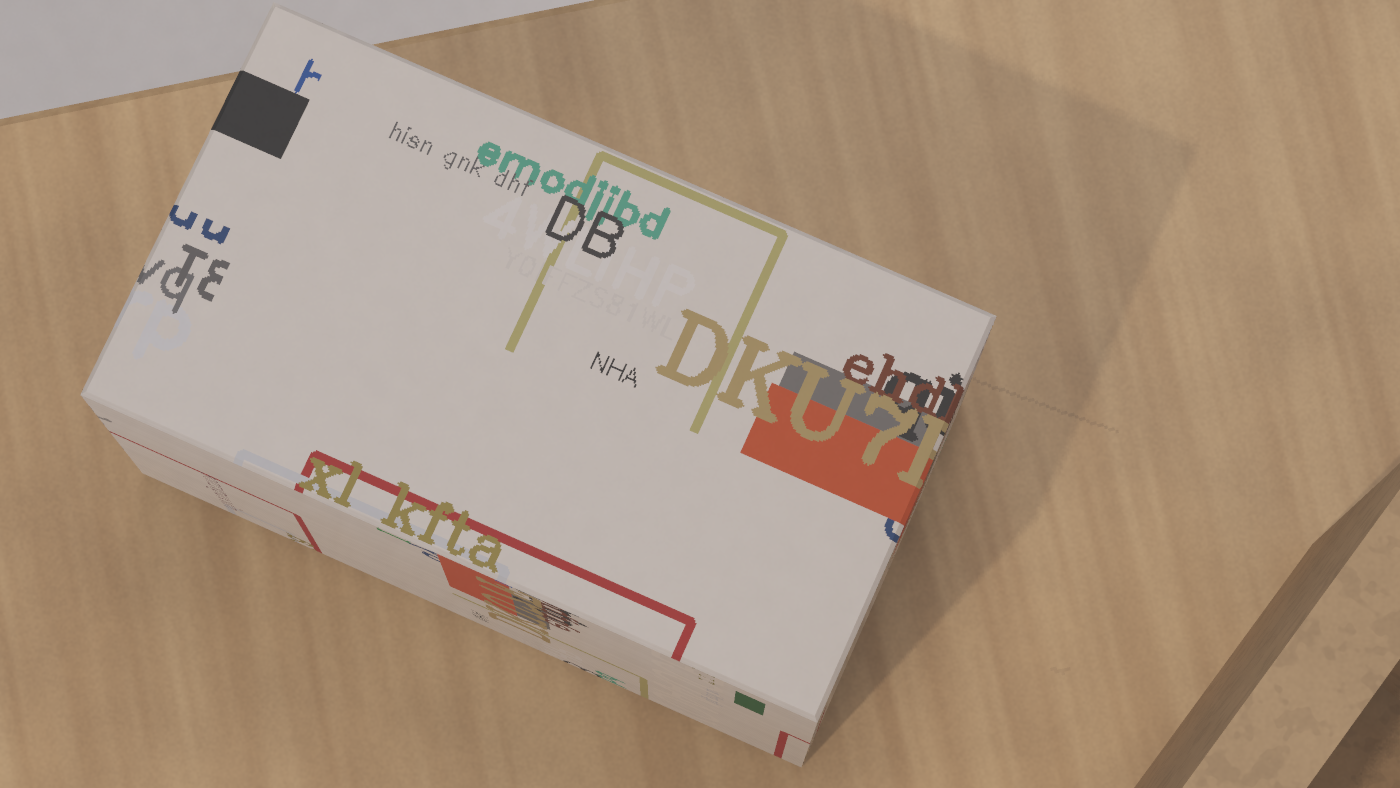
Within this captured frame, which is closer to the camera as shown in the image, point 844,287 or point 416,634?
point 844,287

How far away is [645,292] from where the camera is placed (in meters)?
0.573

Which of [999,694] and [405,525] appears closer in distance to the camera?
[405,525]

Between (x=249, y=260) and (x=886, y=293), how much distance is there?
0.332ft

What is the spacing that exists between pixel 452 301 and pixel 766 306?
5.0 cm

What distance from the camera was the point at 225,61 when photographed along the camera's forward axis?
51.68 inches

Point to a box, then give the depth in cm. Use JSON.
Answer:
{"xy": [536, 381], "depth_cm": 57.0}

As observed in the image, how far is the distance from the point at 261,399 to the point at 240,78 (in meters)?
0.053

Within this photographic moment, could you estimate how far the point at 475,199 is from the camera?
22.67 inches

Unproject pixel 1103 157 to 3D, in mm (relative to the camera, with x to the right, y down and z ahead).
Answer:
(73, -43, 651)

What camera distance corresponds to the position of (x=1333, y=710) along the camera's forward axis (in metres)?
0.510

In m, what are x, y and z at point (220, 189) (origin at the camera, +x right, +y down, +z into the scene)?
(-0.076, -0.033, 0.576)

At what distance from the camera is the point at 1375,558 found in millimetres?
515

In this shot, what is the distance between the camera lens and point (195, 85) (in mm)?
653

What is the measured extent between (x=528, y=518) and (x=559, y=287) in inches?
1.47

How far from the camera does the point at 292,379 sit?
57.0 cm

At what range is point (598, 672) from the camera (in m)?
0.624
